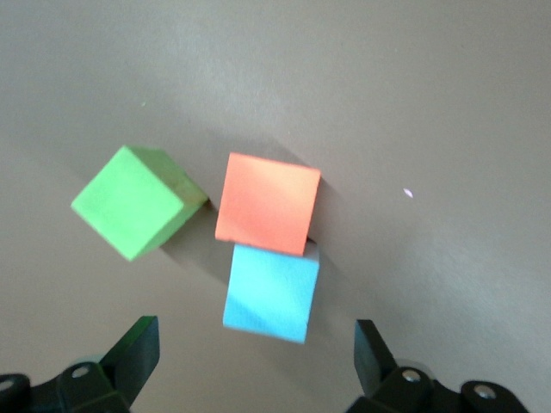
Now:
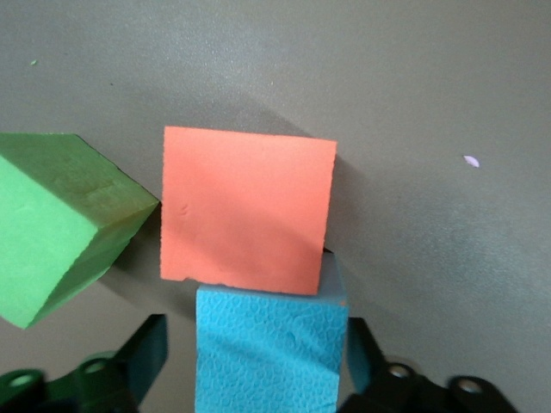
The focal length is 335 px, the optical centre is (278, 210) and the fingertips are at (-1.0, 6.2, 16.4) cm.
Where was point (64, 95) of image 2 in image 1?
[158, 126]
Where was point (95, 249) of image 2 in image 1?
[176, 218]
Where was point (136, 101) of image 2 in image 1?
[203, 134]
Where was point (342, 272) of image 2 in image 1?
[321, 255]
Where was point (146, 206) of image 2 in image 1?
[202, 199]
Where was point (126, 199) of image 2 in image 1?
[192, 192]
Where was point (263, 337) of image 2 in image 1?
[270, 276]
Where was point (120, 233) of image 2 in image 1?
[186, 213]
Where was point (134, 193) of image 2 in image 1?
[195, 189]
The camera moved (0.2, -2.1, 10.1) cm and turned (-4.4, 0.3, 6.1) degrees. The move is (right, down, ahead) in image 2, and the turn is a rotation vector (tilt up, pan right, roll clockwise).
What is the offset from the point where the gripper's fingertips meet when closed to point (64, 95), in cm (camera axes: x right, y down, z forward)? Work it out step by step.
Same point in image 1: (158, 126)
Lens distortion: small
Without the rotation = (158, 126) rotated by (4.4, -0.3, -6.1) degrees = (144, 112)
Disparity in x = 144 - 64 = 80 px
Pixels from centre = 144 - 278 = -134 px
Depth = (focal length * move right - pixels from centre * move ahead) / disparity = (335 * 0.2 - (-134) * 10.1) / 80 = (67 - (-1353.4)) / 80 = 1420.4 / 80 = 17.8 cm
Right of the camera ~ -11.5 cm
Down from the camera ~ -6.2 cm
Offset = (right, down, depth) - fingertips = (-11.5, -6.2, 17.8) - (-1.0, 6.2, 16.4) = (-10.5, -12.4, 1.4) cm
Would closing now pinch that exact spot? no
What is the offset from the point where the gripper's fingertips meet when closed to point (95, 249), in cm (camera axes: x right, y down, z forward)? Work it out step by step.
Same point in image 1: (176, 218)
Lens distortion: small
Without the rotation = (176, 218) rotated by (4.4, -0.3, -6.1) degrees = (174, 203)
Disparity in x = 174 - 95 = 79 px
Pixels from centre = 174 - 278 = -104 px
Depth = (focal length * move right - pixels from centre * move ahead) / disparity = (335 * 0.2 - (-104) * 10.1) / 79 = (67 - (-1050.4)) / 79 = 1117.4 / 79 = 14.1 cm
Right of the camera = (x - centre x) * depth / focal length = (95 - 278) * 14.1 / 335 = -7.7 cm
Down from the camera = (y - centre y) * depth / focal length = (249 - 210) * 14.1 / 335 = 1.6 cm
Offset = (right, down, depth) - fingertips = (-7.7, 1.6, 14.1) - (-1.0, 6.2, 16.4) = (-6.7, -4.6, -2.3) cm
Would closing now pinch that exact spot? no
